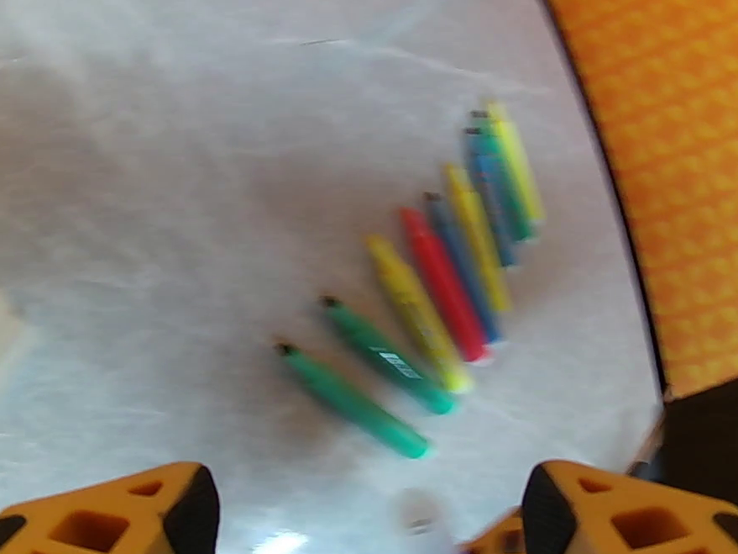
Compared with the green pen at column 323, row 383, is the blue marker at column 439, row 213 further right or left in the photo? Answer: right
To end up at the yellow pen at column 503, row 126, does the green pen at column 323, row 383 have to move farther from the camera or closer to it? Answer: farther
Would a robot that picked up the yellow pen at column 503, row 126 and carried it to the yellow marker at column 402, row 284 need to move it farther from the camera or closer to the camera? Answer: closer
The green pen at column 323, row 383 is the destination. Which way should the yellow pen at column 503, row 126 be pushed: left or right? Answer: left
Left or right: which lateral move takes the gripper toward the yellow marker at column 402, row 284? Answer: right
